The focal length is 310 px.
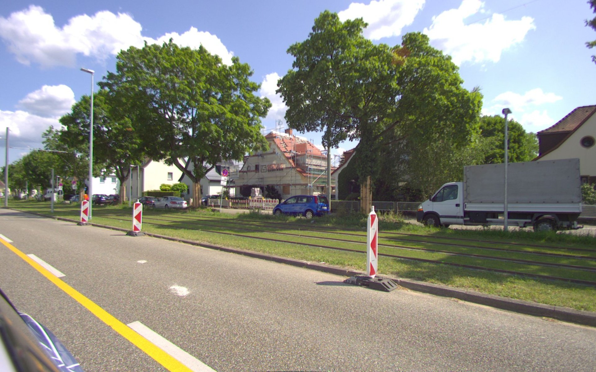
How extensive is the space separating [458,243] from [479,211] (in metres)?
3.92

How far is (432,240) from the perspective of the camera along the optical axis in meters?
10.4

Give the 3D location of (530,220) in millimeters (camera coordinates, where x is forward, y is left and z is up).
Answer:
(11798, -9032, -1318)

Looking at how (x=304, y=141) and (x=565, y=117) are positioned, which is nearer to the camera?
(x=565, y=117)

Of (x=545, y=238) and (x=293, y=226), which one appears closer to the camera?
(x=545, y=238)

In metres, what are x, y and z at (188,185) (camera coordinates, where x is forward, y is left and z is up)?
(53.99, 18.33, -0.04)

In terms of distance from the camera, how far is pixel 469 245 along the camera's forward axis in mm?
9522

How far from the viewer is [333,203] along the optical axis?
27.3 meters

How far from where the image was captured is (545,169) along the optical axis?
37.9 ft

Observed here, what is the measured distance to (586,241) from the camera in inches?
371

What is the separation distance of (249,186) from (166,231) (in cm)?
3126

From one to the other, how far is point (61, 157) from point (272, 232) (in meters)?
52.0

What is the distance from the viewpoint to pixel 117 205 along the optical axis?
38382 mm

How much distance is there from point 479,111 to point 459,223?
4803mm

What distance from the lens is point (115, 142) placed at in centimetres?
3919

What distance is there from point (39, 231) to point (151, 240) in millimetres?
6510

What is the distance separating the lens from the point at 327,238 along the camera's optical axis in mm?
10921

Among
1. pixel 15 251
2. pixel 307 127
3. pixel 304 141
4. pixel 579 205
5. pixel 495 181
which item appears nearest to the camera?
pixel 15 251

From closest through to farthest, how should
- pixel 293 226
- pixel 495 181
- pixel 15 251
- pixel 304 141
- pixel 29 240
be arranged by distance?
pixel 15 251
pixel 29 240
pixel 495 181
pixel 293 226
pixel 304 141

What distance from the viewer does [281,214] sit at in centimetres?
1903

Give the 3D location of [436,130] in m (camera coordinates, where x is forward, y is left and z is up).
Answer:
(14.39, -6.64, 2.49)

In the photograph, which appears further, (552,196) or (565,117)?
(565,117)

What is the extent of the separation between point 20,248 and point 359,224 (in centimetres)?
1218
